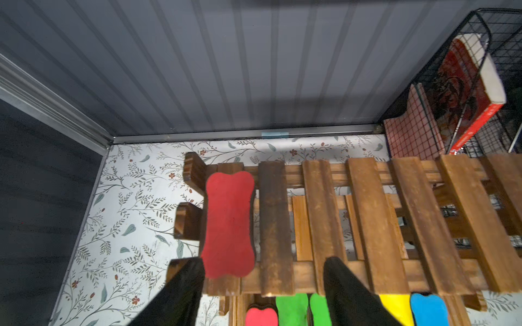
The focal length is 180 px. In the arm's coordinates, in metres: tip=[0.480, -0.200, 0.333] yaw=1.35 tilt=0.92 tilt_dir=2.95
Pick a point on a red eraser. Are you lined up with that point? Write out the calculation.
Red eraser: at (227, 255)
Spot straight below the gripper: (263, 263)
Offset right in the image ~ -0.026 m
Offset up in the image ~ 0.005 m
Image right, in the arm's axes = (cos(yaw), sin(yaw)) = (cos(1.35), sin(1.35)) = (0.219, 0.976)
Image up, in the arm's axes = (-sin(yaw), cos(yaw)) = (-0.976, 0.219)
Move = offset right * image right + offset up * image up = -0.026 * (0.219, 0.976) + 0.005 * (-0.976, 0.219) = (-0.011, -0.024) m
Target = tip + move = (0.480, -0.200) + (-0.011, -0.024) = (0.469, -0.224) m
Distance to move = sqrt((-0.011)**2 + (-0.024)**2) = 0.026 m
Lined up (within 0.02 m)? 0.026 >= 0.02, so no
